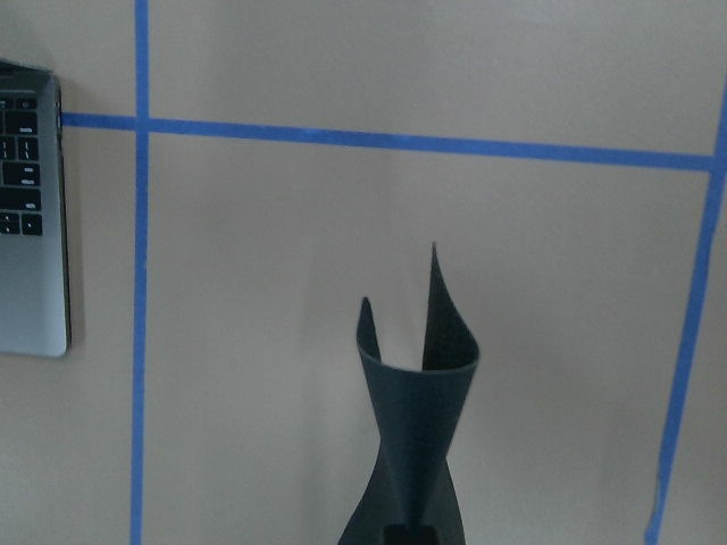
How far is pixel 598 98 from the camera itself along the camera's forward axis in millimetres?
336

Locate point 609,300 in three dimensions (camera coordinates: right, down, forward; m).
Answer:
(0.166, 0.020, 0.355)

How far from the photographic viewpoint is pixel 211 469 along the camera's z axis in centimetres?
41.1

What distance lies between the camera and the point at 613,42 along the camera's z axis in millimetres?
330

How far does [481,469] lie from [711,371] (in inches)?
6.75

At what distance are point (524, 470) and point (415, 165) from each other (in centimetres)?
23.4

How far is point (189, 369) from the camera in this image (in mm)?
400

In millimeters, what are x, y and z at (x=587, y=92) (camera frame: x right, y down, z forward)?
(144, -115, 336)

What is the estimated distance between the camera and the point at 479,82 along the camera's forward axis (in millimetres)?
343

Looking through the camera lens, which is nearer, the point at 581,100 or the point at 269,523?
the point at 581,100

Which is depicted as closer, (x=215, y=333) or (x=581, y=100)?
(x=581, y=100)

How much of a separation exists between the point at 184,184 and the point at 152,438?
20.2 cm

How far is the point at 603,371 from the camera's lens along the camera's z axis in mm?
363

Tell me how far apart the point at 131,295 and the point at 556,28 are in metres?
0.35

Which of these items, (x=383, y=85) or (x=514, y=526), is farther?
(x=514, y=526)

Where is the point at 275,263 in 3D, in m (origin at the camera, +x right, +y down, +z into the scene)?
(-0.064, -0.005, 0.378)

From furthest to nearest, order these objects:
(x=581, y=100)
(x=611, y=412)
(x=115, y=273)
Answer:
(x=115, y=273) → (x=611, y=412) → (x=581, y=100)

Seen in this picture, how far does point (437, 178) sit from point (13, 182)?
0.31 meters

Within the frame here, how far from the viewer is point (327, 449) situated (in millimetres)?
397

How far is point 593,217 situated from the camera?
1.140ft

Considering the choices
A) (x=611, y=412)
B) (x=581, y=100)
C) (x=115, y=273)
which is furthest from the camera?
(x=115, y=273)

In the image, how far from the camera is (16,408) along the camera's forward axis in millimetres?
424

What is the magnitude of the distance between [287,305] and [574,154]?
0.22 meters
